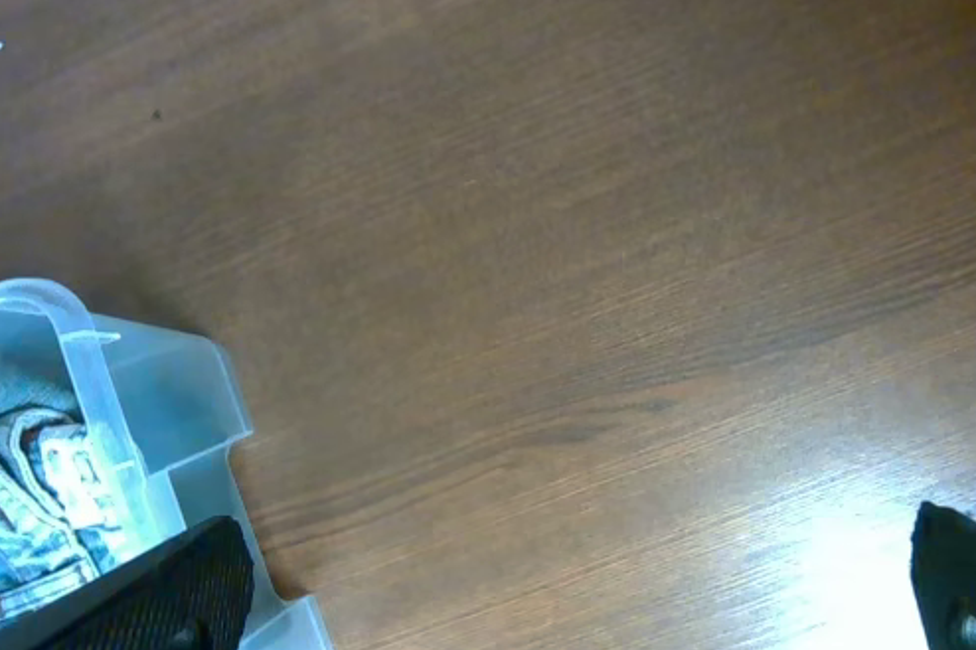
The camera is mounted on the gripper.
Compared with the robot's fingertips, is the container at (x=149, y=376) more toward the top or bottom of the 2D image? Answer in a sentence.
The container at (x=149, y=376) is nearer the top of the 2D image than the robot's fingertips.
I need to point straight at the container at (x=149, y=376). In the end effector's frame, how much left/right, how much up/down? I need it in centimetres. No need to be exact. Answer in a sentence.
Move the gripper 19 cm left and 8 cm down.
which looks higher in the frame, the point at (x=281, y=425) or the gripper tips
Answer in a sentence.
The point at (x=281, y=425) is higher in the frame.
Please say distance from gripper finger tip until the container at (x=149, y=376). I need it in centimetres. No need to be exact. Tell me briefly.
28 cm.
